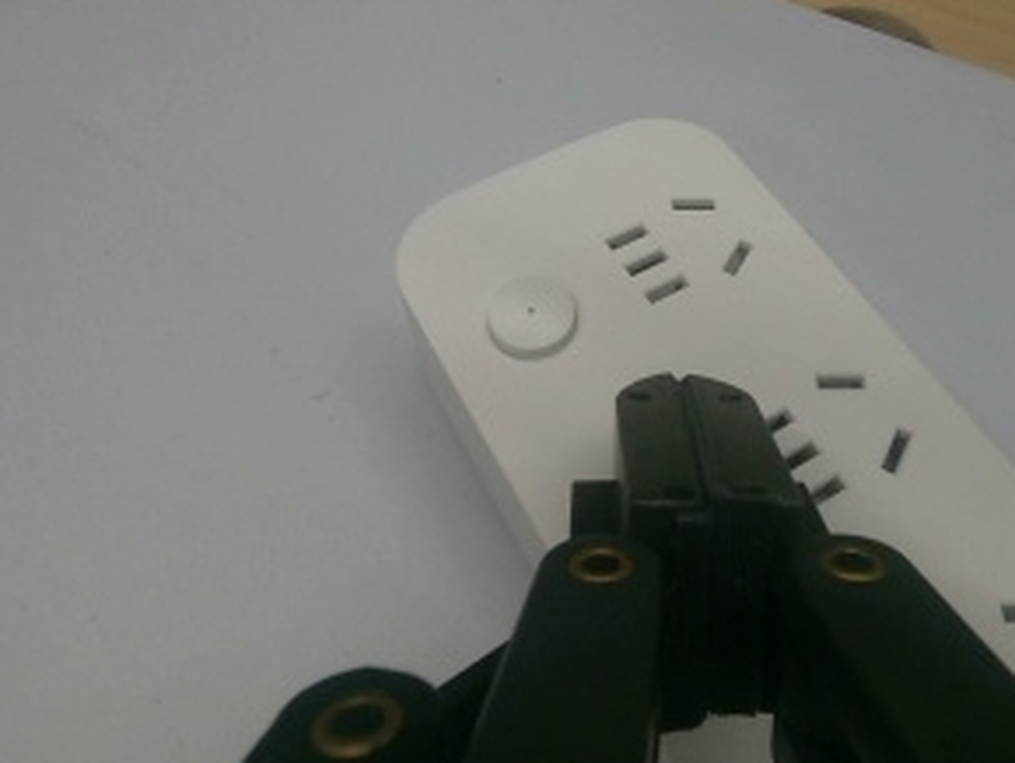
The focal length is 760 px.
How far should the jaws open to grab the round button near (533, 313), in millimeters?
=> about 14 mm
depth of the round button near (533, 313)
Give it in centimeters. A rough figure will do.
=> about 12 cm
